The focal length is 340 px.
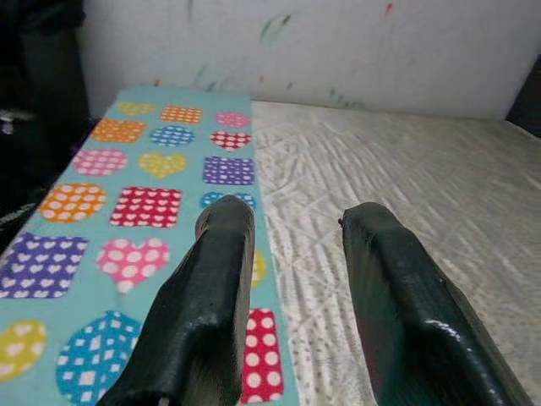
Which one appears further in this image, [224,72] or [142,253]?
[224,72]

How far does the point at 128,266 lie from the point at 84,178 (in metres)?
0.309

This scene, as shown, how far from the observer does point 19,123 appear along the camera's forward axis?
1.008 metres

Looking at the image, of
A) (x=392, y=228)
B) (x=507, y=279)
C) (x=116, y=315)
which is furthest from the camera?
(x=507, y=279)

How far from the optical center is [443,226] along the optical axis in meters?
0.828

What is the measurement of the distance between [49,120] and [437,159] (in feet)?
4.102

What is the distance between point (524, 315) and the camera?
0.633 m

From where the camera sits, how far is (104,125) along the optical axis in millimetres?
1001

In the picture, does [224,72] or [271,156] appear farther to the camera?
[224,72]

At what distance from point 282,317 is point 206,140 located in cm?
63.1

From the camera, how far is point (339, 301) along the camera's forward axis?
23.78 inches

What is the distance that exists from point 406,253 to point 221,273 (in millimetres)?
38

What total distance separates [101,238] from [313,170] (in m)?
0.569

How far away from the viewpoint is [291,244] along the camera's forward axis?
0.709m

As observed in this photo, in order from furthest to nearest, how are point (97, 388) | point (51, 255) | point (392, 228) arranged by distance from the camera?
point (51, 255), point (97, 388), point (392, 228)

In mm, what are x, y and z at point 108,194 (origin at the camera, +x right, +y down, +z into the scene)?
(-367, -13, 761)

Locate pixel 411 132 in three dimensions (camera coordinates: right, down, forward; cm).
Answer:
(53.1, -26.1, 130.3)

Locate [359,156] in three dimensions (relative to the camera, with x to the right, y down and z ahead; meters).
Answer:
(0.276, -0.141, 1.082)

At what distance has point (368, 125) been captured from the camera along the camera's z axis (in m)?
1.305

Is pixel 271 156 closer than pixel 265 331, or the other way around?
pixel 265 331

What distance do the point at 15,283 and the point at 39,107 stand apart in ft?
2.172

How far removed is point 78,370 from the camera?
1.488ft

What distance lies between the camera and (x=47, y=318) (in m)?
0.509
